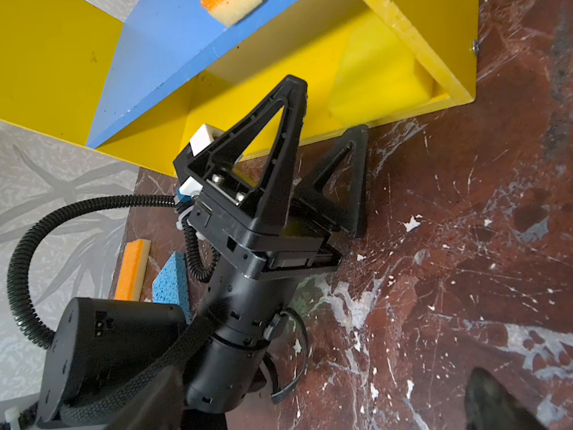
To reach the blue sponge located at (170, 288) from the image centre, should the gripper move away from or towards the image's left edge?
towards
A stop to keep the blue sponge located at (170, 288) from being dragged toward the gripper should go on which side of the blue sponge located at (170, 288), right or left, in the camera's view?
right
